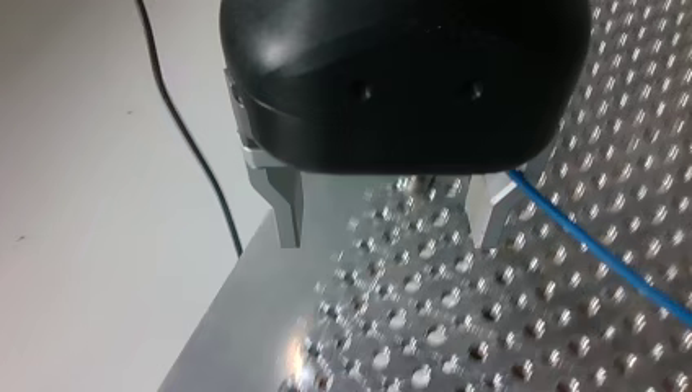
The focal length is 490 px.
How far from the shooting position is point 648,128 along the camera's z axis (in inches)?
11.02

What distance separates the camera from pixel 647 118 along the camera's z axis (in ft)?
0.930

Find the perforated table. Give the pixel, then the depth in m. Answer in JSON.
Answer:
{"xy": [490, 335], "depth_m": 0.233}

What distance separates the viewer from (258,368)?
238mm

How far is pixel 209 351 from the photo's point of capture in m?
0.246

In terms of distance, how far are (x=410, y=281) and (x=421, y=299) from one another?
0.037 ft

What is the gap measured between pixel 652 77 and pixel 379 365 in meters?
0.235

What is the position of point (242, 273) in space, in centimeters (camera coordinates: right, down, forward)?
(-5.8, 3.3, 26.5)

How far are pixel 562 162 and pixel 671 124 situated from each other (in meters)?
0.065

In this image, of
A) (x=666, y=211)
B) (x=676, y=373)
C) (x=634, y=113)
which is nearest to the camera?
(x=676, y=373)

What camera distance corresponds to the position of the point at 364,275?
0.256m

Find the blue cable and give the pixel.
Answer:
(588, 245)

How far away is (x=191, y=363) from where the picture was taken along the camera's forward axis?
244mm

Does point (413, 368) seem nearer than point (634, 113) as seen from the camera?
Yes

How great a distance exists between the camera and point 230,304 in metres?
0.257

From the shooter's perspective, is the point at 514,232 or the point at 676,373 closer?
the point at 676,373

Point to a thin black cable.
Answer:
[188, 139]

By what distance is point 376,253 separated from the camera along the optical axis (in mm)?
261

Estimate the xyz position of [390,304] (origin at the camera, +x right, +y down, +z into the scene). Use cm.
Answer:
(2.0, 4.6, 24.6)
